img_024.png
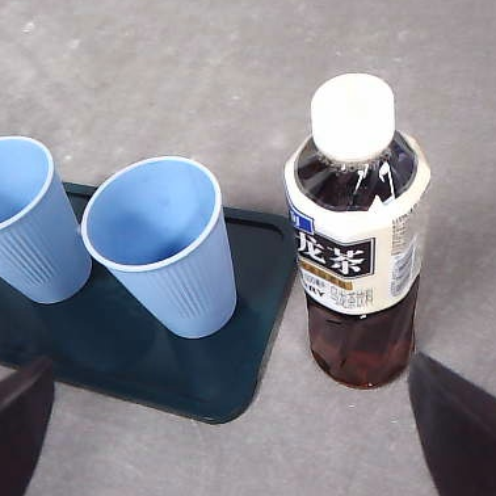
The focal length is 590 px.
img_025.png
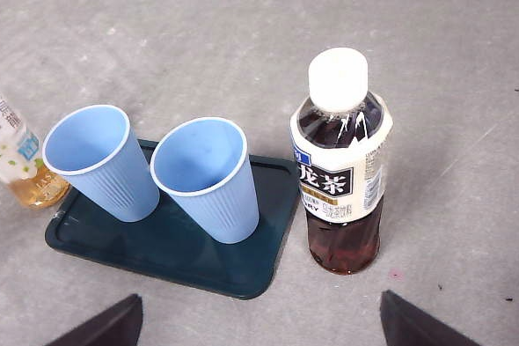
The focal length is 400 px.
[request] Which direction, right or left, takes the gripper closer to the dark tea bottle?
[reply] right
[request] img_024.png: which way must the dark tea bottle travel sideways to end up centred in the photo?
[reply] left
